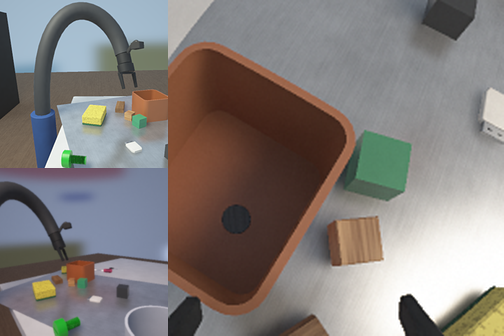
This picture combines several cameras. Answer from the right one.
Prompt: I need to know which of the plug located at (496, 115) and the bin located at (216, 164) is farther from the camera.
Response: The plug

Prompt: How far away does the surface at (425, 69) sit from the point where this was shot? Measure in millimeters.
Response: Approx. 291 millimeters

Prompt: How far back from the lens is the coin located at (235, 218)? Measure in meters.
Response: Approx. 0.224 meters

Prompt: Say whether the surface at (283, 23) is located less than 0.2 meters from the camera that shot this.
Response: No

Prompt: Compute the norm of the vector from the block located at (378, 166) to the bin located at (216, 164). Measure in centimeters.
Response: Approx. 10.4 centimeters

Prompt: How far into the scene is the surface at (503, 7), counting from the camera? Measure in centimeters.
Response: Approx. 33.9 centimeters

